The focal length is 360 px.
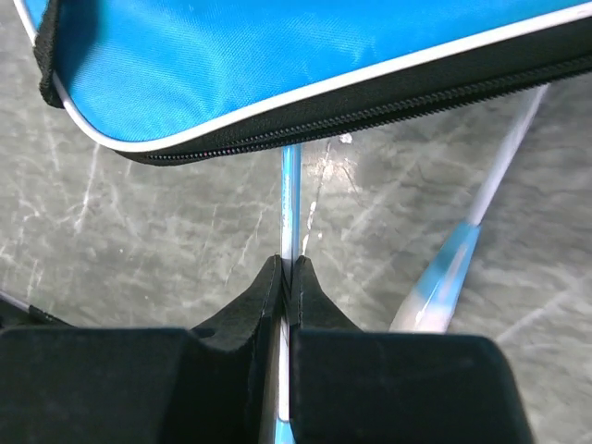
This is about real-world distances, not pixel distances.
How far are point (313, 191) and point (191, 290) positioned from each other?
136mm

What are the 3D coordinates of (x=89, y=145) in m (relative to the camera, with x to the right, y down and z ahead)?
(-0.158, -0.055, 0.266)

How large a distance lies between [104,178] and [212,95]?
211 mm

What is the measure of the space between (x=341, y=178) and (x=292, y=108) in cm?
11.4

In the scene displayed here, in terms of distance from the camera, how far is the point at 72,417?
0.096ft

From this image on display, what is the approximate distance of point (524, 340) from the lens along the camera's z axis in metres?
0.203

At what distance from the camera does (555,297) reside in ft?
0.619

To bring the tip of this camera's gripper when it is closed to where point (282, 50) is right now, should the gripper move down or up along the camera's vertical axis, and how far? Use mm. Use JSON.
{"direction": "up", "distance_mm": 64}

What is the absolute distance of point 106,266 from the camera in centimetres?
30.9

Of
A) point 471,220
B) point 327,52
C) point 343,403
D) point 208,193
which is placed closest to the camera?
point 343,403

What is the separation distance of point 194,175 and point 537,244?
0.205 metres

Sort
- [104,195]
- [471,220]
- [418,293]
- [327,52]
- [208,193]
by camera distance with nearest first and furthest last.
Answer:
[327,52] → [471,220] → [418,293] → [208,193] → [104,195]

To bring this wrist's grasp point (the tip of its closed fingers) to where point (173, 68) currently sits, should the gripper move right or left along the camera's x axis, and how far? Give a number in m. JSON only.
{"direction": "left", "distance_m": 0.033}

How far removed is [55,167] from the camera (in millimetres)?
288

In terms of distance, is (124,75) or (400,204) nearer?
(124,75)

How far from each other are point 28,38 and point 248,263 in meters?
0.219

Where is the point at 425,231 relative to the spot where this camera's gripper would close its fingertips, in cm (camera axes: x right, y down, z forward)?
(7.3, -1.2, 5.2)

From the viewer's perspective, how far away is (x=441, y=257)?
7.89 inches

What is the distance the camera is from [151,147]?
0.107 m

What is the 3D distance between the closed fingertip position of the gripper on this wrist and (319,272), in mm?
88

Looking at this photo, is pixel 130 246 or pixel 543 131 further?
pixel 130 246

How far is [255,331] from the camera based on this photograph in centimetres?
7.5

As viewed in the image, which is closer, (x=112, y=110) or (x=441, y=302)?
(x=112, y=110)

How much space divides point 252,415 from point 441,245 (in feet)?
0.535

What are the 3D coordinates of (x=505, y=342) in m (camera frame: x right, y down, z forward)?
(0.117, 0.071, 0.207)

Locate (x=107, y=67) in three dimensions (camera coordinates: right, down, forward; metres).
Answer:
(-0.060, -0.047, 0.111)

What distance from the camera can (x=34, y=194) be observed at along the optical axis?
0.309 m
